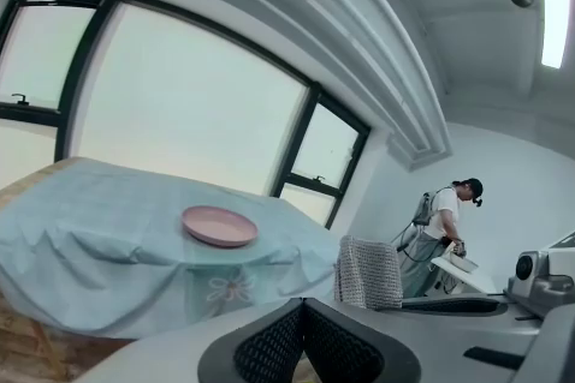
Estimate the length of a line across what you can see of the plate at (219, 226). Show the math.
Actual size ≈ 24.4 cm
Edge pixels: (182, 217), (256, 236)
Size in the image = √((256 - 182)² + (236 - 217)²) = 76 px
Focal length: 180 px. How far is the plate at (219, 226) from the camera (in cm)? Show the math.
Distance from the camera = focal length · actual size / size in the image = 180 · 24.4 / 76 = 57.8 cm
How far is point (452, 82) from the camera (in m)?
1.995
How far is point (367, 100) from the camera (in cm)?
150.2
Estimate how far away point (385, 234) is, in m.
2.478
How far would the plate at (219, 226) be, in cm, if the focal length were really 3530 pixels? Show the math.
Distance from the camera = focal length · actual size / size in the image = 3530 · 24.4 / 76 = 1133.3 cm
